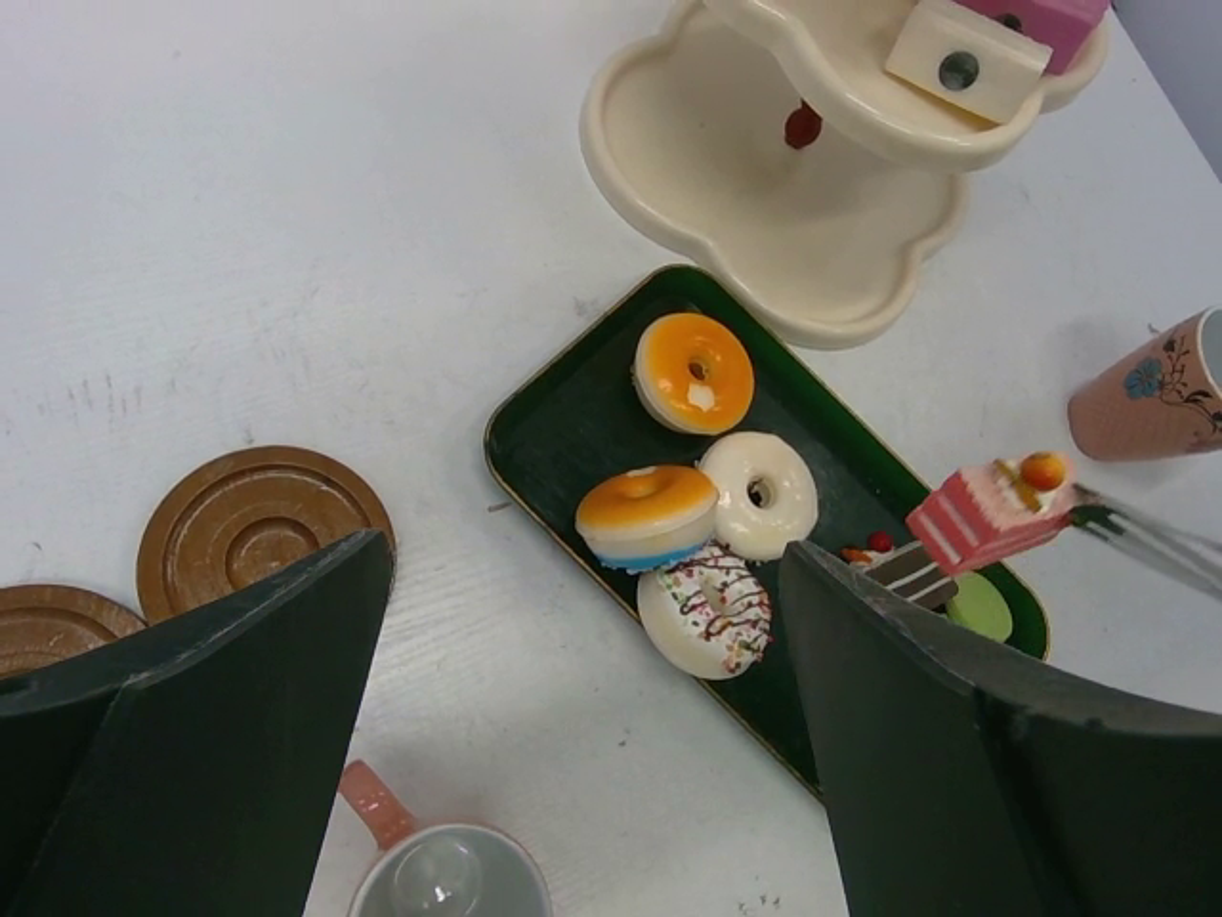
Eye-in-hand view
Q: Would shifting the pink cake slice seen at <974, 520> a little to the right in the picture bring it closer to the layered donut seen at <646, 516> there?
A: no
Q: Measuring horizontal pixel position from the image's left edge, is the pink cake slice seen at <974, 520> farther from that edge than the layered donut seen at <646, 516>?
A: yes
